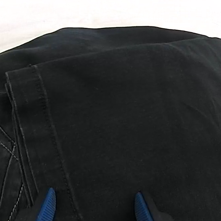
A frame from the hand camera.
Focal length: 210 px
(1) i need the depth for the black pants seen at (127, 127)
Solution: The distance between the lens and the black pants seen at (127, 127) is 0.14 m.
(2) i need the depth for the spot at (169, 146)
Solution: The distance between the lens and the spot at (169, 146) is 0.14 m.
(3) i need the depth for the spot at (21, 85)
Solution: The distance between the lens and the spot at (21, 85) is 0.15 m.
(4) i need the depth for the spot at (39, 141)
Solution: The distance between the lens and the spot at (39, 141) is 0.13 m.
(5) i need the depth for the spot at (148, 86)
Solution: The distance between the lens and the spot at (148, 86) is 0.17 m.
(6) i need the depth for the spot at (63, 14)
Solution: The distance between the lens and the spot at (63, 14) is 0.28 m.
